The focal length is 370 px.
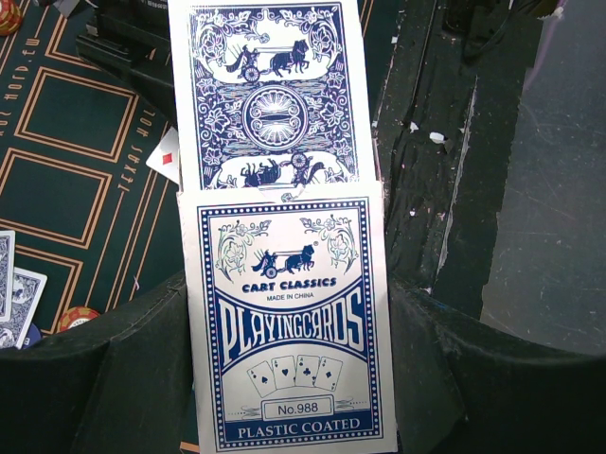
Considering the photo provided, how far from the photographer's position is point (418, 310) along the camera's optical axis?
96 millimetres

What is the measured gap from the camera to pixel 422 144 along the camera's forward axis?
41.1 cm

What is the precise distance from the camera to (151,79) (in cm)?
28.7

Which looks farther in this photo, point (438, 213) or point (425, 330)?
point (438, 213)

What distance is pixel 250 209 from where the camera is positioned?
0.117 m

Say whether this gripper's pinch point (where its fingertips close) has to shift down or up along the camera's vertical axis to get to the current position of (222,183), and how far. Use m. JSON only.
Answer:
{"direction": "up", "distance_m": 0.033}

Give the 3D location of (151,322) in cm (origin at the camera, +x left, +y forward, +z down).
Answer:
(3.4, 8.6, 2.2)

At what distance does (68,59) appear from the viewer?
1.273 ft

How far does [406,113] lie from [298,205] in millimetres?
346

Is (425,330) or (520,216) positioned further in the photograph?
(520,216)

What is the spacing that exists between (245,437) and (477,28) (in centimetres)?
50.0

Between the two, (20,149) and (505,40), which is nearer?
(20,149)

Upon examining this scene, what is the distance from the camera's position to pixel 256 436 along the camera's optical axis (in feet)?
0.252

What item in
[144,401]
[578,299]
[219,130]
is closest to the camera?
[144,401]

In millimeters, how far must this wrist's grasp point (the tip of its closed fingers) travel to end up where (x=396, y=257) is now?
267

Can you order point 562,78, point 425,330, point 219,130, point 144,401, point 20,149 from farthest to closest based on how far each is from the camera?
1. point 562,78
2. point 20,149
3. point 219,130
4. point 425,330
5. point 144,401

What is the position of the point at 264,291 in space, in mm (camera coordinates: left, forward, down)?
(10, 116, 19)

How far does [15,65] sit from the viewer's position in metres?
0.383

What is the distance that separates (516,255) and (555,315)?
76mm

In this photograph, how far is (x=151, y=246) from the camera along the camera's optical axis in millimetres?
371

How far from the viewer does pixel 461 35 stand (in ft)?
1.405

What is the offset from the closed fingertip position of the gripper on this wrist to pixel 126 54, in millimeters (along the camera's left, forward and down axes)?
(128, 132, -153)

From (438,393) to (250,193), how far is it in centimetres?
9.4

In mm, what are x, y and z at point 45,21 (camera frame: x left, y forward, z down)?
(267, 391, -223)

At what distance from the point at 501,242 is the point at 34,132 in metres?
0.504

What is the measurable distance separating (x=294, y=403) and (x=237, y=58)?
113 millimetres

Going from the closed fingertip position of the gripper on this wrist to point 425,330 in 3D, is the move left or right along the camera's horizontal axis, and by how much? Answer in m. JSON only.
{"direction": "right", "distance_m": 0.032}
